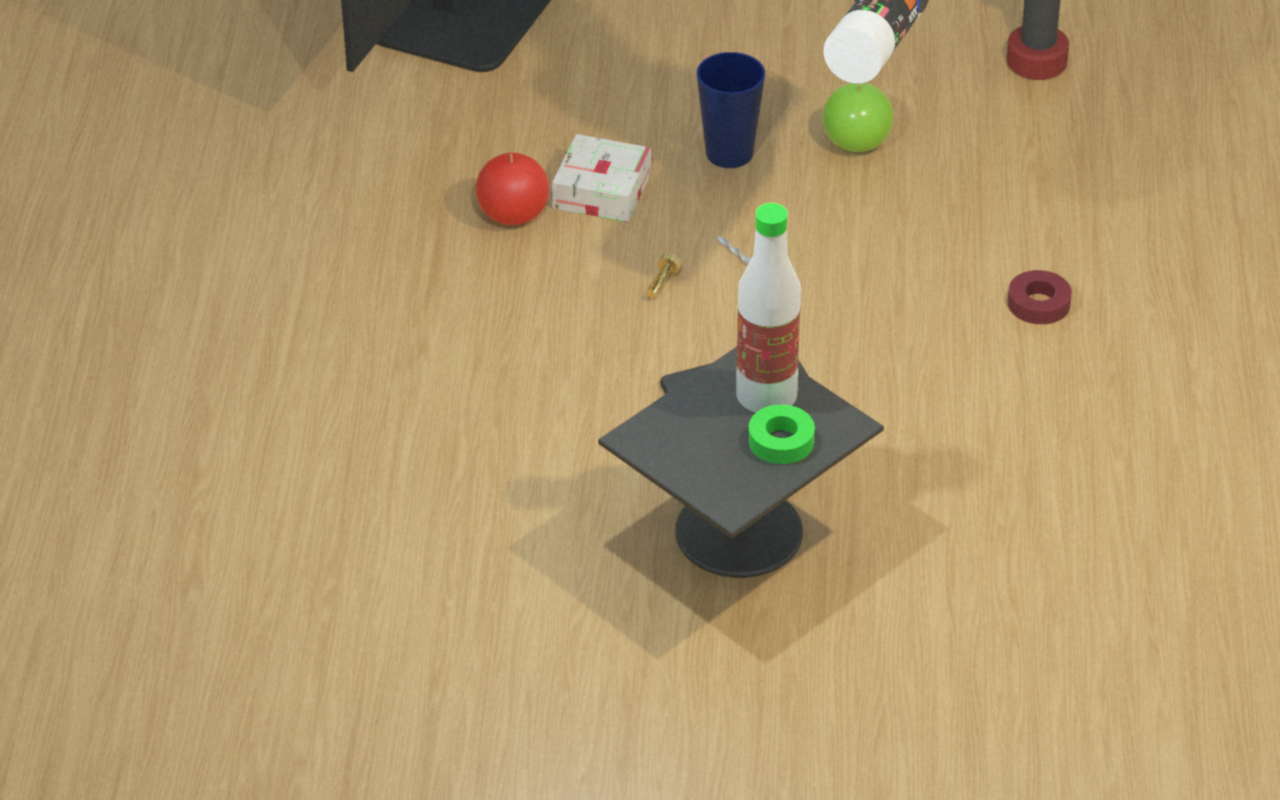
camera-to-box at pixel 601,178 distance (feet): 12.6
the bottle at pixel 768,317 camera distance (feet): 10.9
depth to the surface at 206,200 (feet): 12.8
